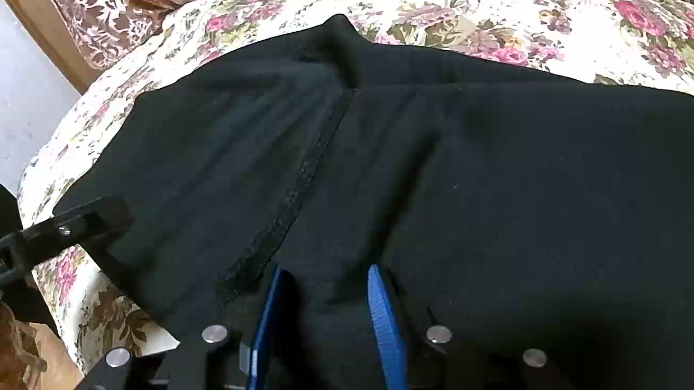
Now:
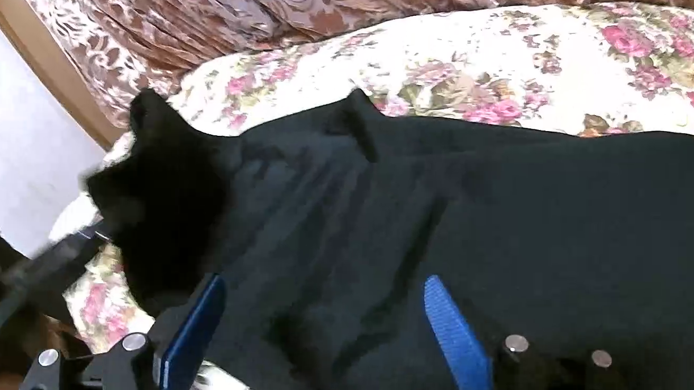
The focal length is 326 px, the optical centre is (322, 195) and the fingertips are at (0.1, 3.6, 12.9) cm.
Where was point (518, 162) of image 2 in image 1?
[530, 100]
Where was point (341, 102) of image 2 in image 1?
[323, 26]
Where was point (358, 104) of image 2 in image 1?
[341, 29]
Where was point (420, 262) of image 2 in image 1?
[401, 214]
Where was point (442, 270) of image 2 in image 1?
[427, 224]
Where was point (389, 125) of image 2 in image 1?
[374, 51]
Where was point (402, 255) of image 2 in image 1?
[381, 203]
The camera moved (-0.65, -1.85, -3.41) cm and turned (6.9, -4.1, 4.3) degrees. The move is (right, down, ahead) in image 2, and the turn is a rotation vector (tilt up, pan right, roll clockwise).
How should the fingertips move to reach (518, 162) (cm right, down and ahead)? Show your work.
Same point in image 1: (530, 100)
Lens distortion: too large to triangulate
Depth by eye ≈ 16.1 cm
Right of the camera ≈ 11.2 cm
Down from the camera ≈ -1.9 cm
From the fingertips = (right, down, depth) - fingertips = (11.2, -1.9, 16.1) - (0.1, 3.6, 12.9) = (11.1, -5.5, 3.2) cm
Would closing now pinch that exact spot? no
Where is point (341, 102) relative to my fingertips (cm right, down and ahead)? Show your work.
Same point in image 1: (323, 26)
Lens distortion: too large to triangulate
Depth by eye ≈ 26.6 cm
Right of the camera ≈ 1.6 cm
Down from the camera ≈ -7.8 cm
From the fingertips = (right, down, depth) - fingertips = (1.6, -7.8, 26.6) - (0.1, 3.6, 12.9) = (1.5, -11.4, 13.7) cm
Would closing now pinch that exact spot? no
